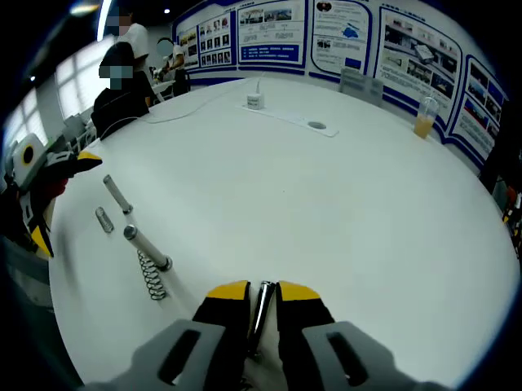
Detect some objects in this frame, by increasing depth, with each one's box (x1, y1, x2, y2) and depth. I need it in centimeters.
- metal spring: [137, 250, 166, 301], 11.3 cm
- white power strip: [238, 105, 339, 138], 33.1 cm
- white power adapter: [247, 79, 264, 110], 36.8 cm
- gray chair: [338, 68, 383, 108], 113.8 cm

